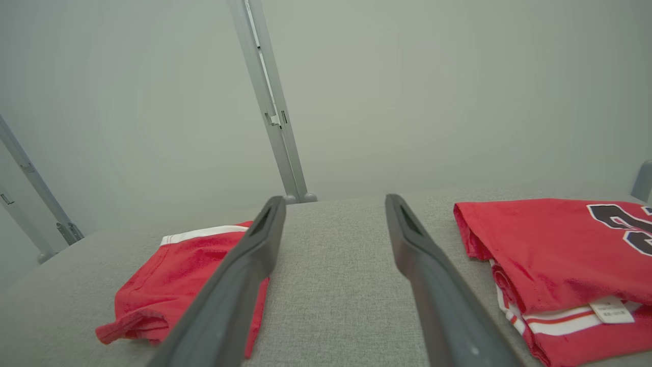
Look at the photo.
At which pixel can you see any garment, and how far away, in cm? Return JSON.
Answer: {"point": [168, 275], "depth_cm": 28.3}
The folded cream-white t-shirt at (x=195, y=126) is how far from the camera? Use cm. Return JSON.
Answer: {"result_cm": null}
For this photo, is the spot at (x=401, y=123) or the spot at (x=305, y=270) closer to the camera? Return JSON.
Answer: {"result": "spot at (x=305, y=270)"}
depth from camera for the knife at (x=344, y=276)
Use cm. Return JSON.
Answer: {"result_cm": null}
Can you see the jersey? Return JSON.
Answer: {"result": true}
